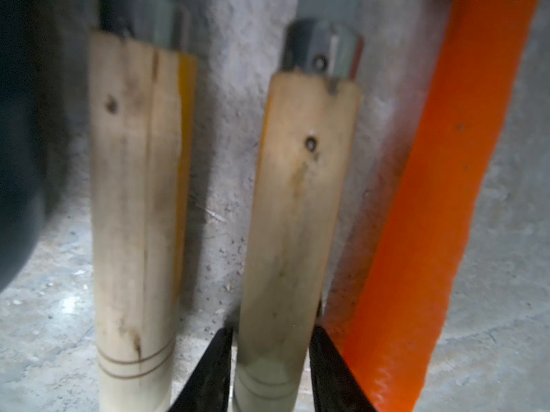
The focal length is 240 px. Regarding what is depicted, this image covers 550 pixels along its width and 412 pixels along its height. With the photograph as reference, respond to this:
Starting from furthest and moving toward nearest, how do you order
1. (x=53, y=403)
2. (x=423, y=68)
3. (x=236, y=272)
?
1. (x=53, y=403)
2. (x=236, y=272)
3. (x=423, y=68)

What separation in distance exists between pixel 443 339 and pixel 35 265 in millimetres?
155

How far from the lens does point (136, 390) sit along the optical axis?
73 millimetres

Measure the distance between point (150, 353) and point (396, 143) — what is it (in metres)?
0.09

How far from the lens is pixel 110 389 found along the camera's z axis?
0.07 meters

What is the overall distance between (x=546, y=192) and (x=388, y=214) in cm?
4.5

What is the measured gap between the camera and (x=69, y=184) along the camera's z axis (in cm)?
7.0

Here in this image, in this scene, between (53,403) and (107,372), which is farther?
(53,403)

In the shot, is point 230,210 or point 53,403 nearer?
point 230,210

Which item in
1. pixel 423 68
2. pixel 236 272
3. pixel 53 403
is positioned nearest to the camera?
pixel 423 68

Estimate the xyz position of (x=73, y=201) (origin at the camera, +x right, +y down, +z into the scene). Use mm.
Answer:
(-64, -1, 72)

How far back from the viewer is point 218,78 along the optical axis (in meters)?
0.06

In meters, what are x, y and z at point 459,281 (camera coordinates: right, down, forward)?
(0.063, 0.024, 0.085)

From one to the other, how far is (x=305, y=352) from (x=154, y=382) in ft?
0.16

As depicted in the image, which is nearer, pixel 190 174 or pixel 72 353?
pixel 190 174

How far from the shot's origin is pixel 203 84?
6.0 cm

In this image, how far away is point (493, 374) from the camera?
103mm

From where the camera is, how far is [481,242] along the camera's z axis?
7.9 cm

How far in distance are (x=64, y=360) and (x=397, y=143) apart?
154mm

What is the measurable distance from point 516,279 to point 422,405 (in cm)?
6.8

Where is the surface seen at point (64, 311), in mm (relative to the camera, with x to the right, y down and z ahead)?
(-84, 39, 91)

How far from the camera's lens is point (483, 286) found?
0.281ft

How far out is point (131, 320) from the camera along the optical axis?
0.06m
